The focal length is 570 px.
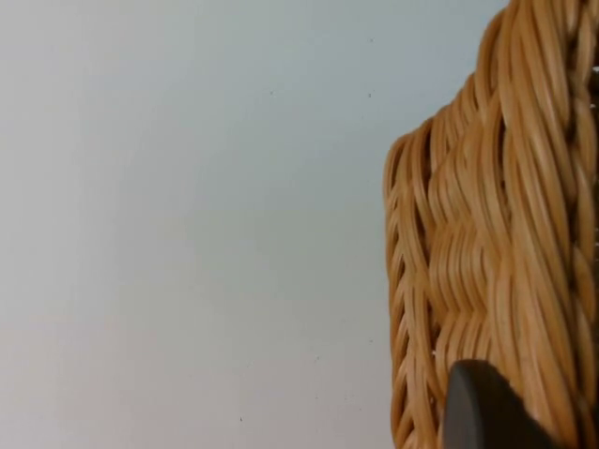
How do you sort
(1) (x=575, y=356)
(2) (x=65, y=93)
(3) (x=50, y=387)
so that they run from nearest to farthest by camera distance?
(1) (x=575, y=356) < (3) (x=50, y=387) < (2) (x=65, y=93)

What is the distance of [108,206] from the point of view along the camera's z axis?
11.33 inches

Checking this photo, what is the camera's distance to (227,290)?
0.282 meters

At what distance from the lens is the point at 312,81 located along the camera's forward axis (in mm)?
338

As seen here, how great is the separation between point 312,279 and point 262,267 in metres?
0.026

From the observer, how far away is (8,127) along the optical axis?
0.295 meters

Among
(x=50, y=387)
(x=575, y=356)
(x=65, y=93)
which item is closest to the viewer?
(x=575, y=356)

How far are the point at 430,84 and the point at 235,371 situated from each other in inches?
8.11

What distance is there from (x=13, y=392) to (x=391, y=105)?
0.244 metres

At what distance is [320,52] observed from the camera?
1.138ft

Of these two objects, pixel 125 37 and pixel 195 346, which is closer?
pixel 195 346

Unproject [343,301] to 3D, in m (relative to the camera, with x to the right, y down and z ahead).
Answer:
(0.022, 0.039, 0.289)

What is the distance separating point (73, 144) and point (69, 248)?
0.186ft

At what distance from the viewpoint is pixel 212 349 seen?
0.886 ft

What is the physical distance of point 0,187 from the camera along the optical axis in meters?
0.282

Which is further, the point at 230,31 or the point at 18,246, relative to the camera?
the point at 230,31

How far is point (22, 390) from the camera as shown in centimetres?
24.8

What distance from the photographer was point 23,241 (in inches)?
10.77

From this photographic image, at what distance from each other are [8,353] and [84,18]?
7.43 inches

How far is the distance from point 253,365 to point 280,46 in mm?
187

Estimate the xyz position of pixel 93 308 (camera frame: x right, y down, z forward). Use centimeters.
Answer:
(-9.5, 3.9, 26.7)

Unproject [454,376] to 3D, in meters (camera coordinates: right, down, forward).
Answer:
(0.031, 0.030, 0.114)

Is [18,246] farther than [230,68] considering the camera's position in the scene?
No
